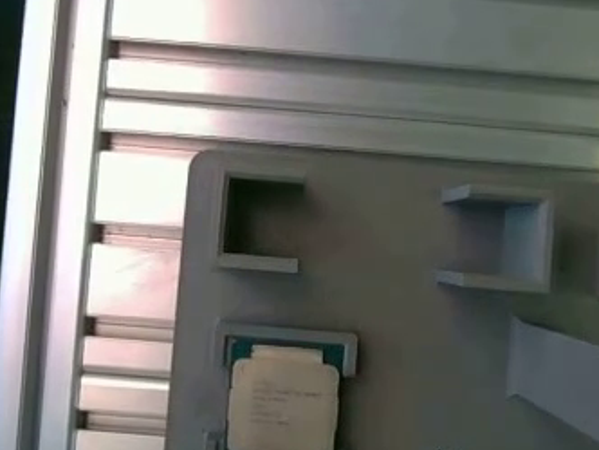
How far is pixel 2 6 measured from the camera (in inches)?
44.55

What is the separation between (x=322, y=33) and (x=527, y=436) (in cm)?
19.3

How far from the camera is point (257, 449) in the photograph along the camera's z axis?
28.4cm

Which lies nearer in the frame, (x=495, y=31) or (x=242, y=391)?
(x=242, y=391)

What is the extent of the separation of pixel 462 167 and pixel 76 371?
188 mm

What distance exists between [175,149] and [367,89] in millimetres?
87

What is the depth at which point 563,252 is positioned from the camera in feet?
1.02

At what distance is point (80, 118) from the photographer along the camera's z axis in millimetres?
304

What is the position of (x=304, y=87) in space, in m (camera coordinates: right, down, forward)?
(0.002, -0.060, 0.310)

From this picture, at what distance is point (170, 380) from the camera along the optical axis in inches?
11.76

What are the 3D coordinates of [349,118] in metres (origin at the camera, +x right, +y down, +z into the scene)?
(0.021, -0.046, 0.310)

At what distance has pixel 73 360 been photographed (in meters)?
0.30

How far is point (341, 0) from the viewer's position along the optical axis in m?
0.31

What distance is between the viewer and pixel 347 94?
31.1cm

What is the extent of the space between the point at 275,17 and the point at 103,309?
146 millimetres

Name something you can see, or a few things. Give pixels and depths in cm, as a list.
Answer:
- cpu (284, 411): 28.5 cm
